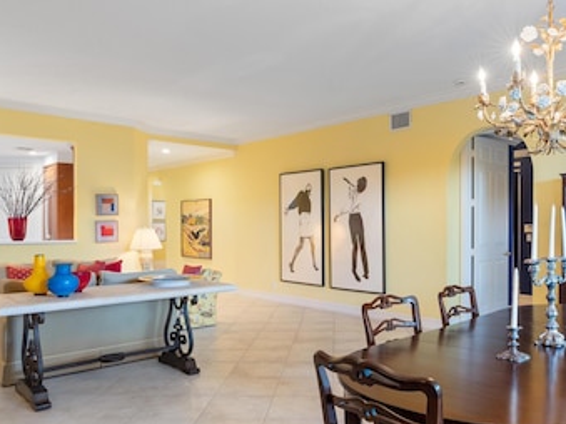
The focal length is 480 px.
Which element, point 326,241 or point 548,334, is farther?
point 326,241

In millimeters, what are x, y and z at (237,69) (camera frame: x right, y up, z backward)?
(-405, 1361, -4801)

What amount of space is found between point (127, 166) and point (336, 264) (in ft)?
10.6

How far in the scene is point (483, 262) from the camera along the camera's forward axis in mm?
5723

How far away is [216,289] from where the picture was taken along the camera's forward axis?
4.31m

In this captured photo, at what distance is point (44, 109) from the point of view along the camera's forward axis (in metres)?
6.46

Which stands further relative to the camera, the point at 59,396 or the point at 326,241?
the point at 326,241

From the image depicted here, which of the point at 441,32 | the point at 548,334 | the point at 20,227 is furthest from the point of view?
the point at 20,227

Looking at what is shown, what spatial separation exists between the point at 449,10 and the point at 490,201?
3.16 m

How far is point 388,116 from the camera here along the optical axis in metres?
6.15

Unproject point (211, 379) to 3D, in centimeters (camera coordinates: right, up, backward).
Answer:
(-57, -139, -402)

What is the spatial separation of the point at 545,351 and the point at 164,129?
6695 millimetres

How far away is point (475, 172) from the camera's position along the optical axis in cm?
565

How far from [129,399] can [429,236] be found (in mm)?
3692

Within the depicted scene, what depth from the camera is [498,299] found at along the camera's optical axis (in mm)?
5919

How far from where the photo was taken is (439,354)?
6.27ft

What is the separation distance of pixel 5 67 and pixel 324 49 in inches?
121

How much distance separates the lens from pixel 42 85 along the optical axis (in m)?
5.56

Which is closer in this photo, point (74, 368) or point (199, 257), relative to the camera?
point (74, 368)

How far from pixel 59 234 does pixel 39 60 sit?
176 inches

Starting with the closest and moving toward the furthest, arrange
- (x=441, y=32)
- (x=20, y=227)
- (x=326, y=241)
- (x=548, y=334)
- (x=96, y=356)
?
(x=548, y=334)
(x=441, y=32)
(x=96, y=356)
(x=20, y=227)
(x=326, y=241)

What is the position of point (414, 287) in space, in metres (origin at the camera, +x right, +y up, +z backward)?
(1.65, -0.95, -5.82)

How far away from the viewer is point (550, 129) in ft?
7.94
